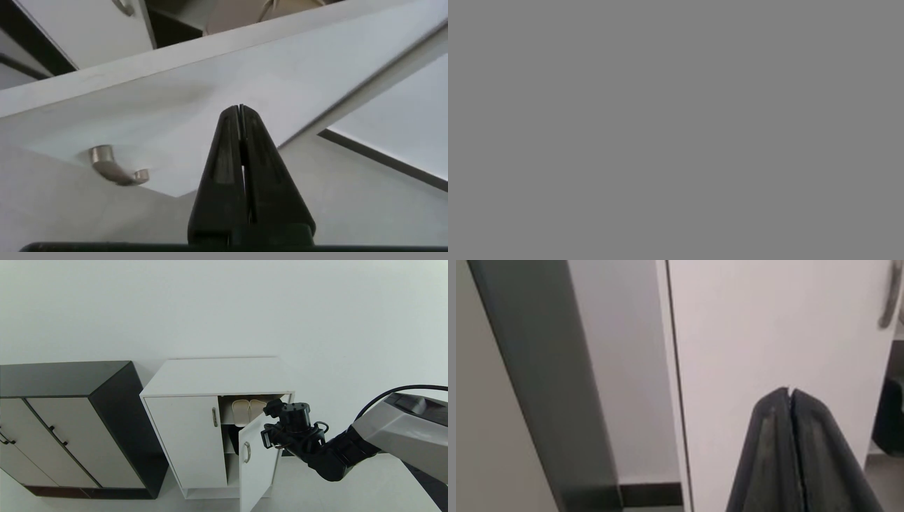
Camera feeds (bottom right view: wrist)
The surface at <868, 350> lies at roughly 58.1 cm from the camera.
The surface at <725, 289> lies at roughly 54.6 cm from the camera.
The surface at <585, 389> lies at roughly 92.2 cm from the camera.
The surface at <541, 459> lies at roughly 71.4 cm from the camera.
